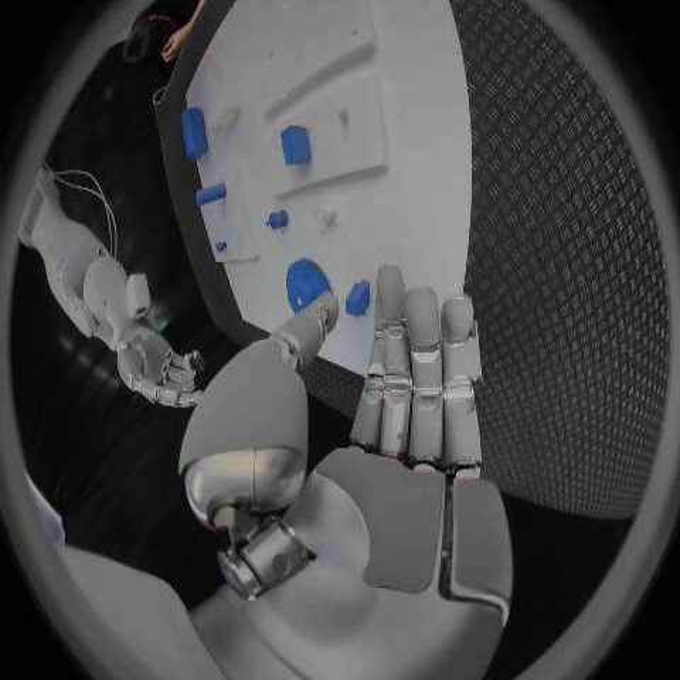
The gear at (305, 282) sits 6.8 inches from the camera.
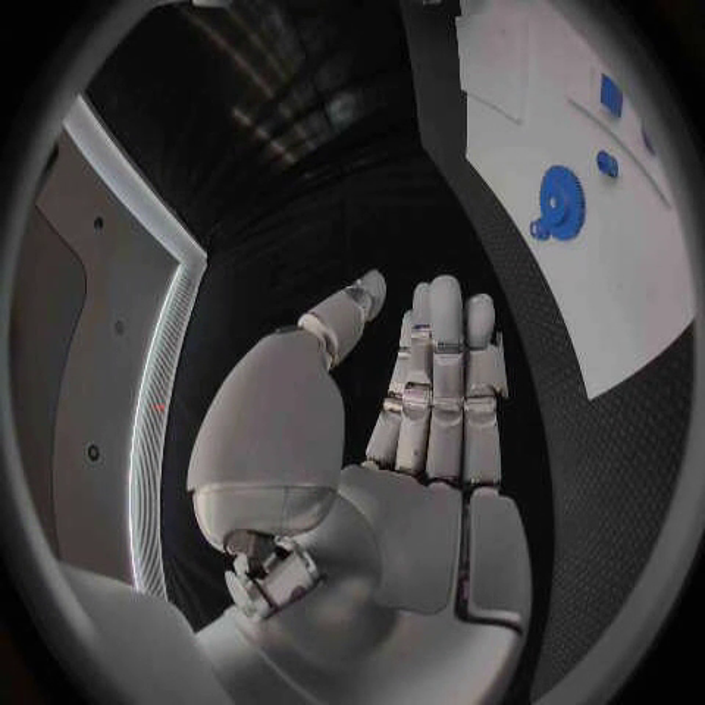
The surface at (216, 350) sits 36.9 inches from the camera.
